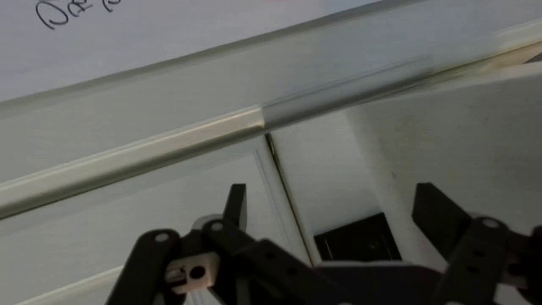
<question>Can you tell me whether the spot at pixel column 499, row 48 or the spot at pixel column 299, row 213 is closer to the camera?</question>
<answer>spot at pixel column 299, row 213</answer>
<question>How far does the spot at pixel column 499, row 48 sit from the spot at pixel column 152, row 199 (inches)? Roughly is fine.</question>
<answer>12</answer>
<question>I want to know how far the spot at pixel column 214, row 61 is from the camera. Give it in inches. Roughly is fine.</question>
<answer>9</answer>
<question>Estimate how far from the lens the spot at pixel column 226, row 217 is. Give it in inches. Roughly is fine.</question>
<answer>5</answer>
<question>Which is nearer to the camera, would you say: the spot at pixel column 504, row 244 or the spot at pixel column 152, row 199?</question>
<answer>spot at pixel column 504, row 244</answer>
